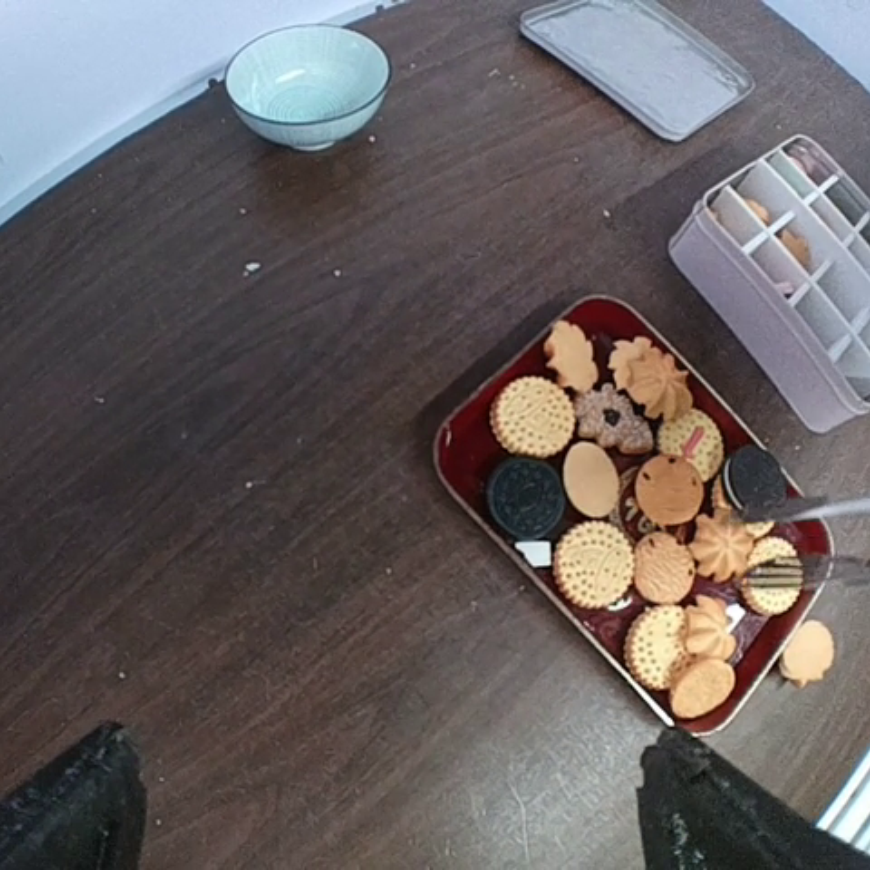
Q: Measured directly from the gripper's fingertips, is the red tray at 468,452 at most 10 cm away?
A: nope
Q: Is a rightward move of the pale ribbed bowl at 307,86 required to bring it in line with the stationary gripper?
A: yep
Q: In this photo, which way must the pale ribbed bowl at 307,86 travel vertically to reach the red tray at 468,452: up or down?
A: down
